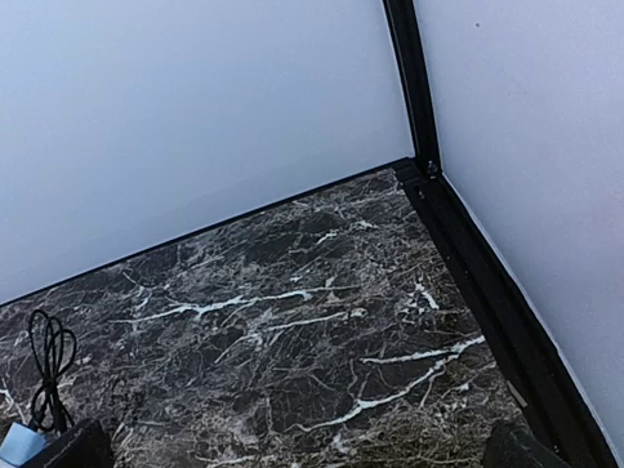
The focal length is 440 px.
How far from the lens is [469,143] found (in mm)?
467

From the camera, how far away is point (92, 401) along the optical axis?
447mm

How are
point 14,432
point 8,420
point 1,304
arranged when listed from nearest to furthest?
point 14,432 → point 8,420 → point 1,304

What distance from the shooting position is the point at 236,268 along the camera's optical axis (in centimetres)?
54.3

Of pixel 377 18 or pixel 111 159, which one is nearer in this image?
pixel 377 18

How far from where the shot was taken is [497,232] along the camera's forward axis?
1.499ft

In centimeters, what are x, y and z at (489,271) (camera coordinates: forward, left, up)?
(43.4, -18.4, -3.9)

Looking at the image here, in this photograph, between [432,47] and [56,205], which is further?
[56,205]

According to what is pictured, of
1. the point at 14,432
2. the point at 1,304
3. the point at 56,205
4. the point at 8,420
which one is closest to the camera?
the point at 14,432

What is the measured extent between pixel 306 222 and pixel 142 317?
24.4cm

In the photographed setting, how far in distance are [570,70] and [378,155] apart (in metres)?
0.392

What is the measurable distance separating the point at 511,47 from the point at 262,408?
0.381 metres

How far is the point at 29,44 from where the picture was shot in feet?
1.421

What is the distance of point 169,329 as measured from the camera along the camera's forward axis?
1.638ft

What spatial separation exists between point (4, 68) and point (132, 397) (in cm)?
43.8

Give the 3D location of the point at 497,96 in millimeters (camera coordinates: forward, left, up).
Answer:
(361, -167, 123)

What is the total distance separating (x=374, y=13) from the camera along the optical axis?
1.627ft

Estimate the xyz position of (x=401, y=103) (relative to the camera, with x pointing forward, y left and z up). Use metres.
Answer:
(0.578, -0.123, 0.177)

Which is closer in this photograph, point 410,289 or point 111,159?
point 410,289

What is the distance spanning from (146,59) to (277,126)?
0.631 feet

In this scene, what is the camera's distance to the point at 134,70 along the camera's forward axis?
48.8 cm

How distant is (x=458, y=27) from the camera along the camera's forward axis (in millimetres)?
381

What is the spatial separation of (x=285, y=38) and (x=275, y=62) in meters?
0.034
